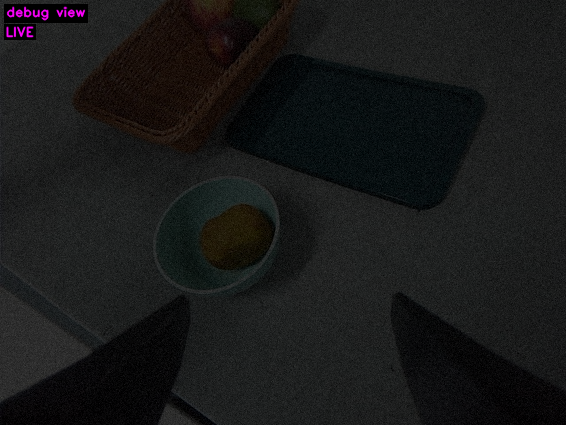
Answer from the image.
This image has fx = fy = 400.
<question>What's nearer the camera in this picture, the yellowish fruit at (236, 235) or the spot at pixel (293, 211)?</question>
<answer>The yellowish fruit at (236, 235).</answer>
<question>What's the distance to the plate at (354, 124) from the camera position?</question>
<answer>17.9 inches.</answer>
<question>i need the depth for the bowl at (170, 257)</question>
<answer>14.8 inches.</answer>
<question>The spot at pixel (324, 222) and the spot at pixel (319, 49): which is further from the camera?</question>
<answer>The spot at pixel (319, 49).</answer>
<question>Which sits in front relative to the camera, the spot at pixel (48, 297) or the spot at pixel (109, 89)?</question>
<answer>The spot at pixel (48, 297).</answer>
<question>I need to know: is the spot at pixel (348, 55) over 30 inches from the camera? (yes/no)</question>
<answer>No.</answer>
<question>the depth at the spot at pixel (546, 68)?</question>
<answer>17.4 inches.</answer>
